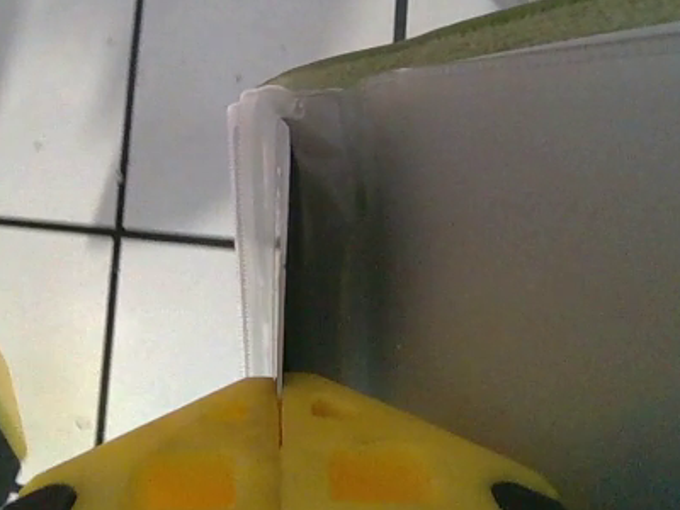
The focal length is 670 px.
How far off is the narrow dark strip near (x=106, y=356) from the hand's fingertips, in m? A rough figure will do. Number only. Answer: 0.17
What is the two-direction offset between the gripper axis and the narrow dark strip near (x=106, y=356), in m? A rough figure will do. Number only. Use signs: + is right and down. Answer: -0.06, 0.10
